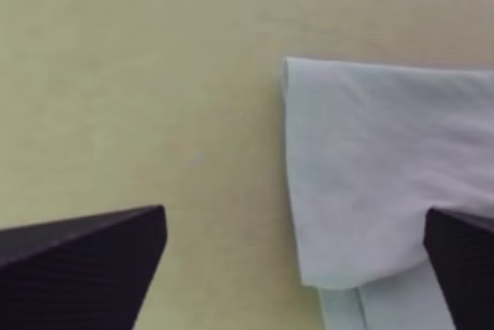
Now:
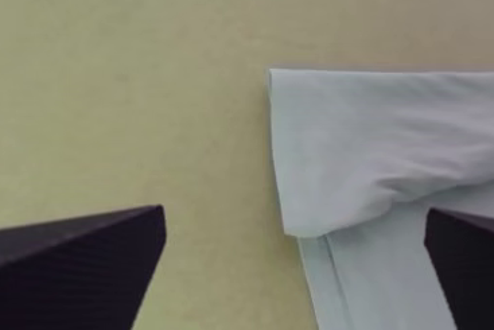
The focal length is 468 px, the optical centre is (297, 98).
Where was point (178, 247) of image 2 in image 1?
[158, 292]
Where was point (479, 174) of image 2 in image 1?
out of view
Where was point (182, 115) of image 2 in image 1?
[170, 114]
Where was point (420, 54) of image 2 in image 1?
[465, 49]
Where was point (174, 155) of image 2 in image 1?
[157, 167]
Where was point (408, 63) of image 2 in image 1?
[452, 59]
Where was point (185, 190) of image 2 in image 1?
[170, 215]
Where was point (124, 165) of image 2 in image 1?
[92, 177]
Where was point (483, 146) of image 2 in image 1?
out of view
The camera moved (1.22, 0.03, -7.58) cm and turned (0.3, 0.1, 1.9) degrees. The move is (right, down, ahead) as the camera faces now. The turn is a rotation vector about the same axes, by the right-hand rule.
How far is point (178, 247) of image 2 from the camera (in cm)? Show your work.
In image 1: (158, 292)
Lens distortion: too large to triangulate
Depth ≈ 26.6 cm
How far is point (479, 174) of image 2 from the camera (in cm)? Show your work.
In image 1: out of view, so can't triangulate
Depth ≈ 32.9 cm
